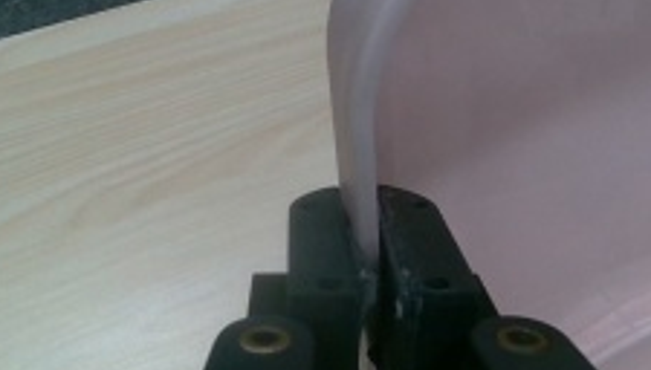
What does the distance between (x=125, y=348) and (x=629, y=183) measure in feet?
0.73

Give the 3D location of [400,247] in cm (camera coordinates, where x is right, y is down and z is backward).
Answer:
(1.1, 0.9, -9.0)

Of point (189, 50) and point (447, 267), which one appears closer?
point (447, 267)

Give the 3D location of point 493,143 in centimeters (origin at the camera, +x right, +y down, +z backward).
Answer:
(4.5, -1.1, -17.0)

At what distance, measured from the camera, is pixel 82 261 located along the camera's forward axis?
297 millimetres

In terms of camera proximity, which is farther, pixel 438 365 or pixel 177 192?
pixel 177 192

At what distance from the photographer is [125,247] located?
302 millimetres

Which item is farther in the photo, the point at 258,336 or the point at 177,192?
the point at 177,192

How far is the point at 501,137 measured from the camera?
0.17 meters

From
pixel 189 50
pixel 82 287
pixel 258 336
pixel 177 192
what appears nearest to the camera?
pixel 258 336

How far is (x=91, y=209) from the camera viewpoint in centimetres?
30.6

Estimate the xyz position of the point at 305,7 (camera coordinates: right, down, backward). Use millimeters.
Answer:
(-12, -101, -358)

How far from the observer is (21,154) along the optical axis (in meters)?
0.31

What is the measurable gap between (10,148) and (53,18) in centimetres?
84.5

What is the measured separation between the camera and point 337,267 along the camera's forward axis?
0.09m

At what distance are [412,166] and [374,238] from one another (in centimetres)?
6.8

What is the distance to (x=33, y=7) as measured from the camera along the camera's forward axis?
1068 mm

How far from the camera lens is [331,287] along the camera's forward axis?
83 mm

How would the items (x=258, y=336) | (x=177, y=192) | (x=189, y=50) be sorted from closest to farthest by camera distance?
(x=258, y=336) < (x=177, y=192) < (x=189, y=50)

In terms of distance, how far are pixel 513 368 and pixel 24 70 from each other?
32.3 cm

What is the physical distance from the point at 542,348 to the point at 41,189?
28.7 cm

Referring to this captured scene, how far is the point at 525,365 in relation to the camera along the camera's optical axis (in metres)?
0.07
